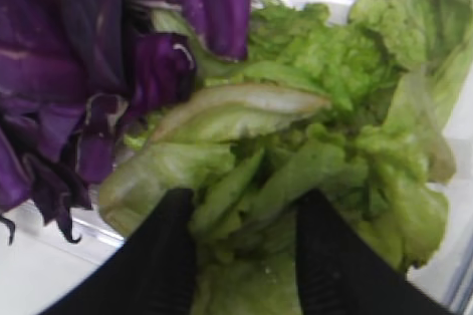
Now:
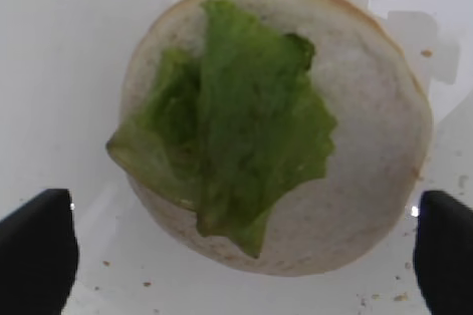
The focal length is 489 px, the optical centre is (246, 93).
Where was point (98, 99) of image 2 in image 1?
out of view
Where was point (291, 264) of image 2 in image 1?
out of view
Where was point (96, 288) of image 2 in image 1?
out of view
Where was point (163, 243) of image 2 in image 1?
out of view
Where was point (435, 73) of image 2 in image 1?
out of view
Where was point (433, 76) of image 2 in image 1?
out of view
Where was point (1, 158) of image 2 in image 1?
out of view
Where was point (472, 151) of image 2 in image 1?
out of view
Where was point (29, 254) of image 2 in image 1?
on the gripper
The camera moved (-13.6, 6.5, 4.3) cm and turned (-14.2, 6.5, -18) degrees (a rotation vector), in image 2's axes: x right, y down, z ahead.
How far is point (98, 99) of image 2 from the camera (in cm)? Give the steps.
Same point in image 1: out of view, so can't triangulate
Estimated depth ≈ 16.3 cm
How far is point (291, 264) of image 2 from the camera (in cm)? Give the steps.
Same point in image 1: out of view, so can't triangulate
Estimated depth ≈ 16.2 cm
